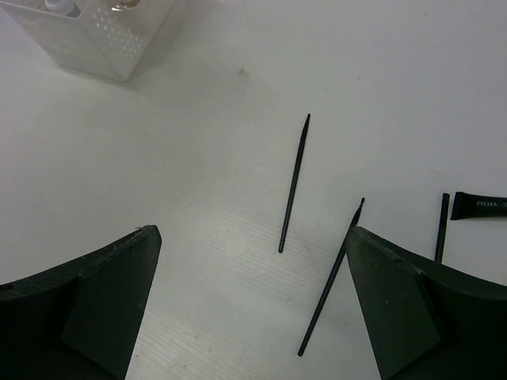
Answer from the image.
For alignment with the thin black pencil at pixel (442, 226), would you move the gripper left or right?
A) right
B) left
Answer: A)
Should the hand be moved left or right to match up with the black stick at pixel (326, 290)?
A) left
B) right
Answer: B)
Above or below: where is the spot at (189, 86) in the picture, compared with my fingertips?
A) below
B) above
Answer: B)
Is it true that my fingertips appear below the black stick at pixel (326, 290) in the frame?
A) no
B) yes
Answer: A)
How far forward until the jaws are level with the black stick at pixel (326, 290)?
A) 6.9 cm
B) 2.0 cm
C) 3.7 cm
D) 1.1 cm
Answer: C)
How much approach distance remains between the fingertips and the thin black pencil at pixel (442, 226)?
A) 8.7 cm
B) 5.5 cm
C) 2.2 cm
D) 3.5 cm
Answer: A)
